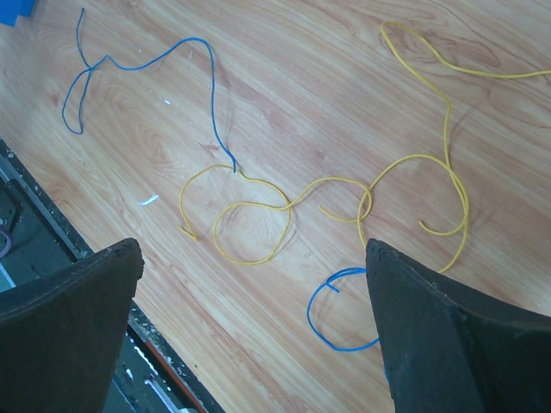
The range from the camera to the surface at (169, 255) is 0.387 metres.
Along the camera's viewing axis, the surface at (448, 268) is 0.262 metres out.
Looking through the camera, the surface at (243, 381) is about 0.352 metres away.
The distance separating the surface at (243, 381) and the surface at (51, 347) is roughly 0.298 metres.
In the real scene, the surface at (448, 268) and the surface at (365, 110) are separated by 0.130 metres, point to point.
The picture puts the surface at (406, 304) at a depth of 0.103 metres.
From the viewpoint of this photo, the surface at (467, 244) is 0.256 metres away.
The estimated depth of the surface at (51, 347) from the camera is 0.087 metres.
